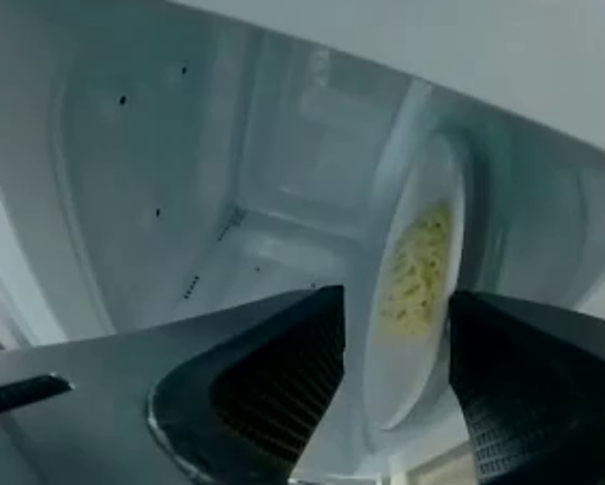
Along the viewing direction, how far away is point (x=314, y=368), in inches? 4.0in
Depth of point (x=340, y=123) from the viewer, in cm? 30.4cm
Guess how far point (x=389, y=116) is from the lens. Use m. 0.286m
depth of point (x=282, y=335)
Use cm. 8.1cm
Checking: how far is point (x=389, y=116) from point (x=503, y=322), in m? 0.251m
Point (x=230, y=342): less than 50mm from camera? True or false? false
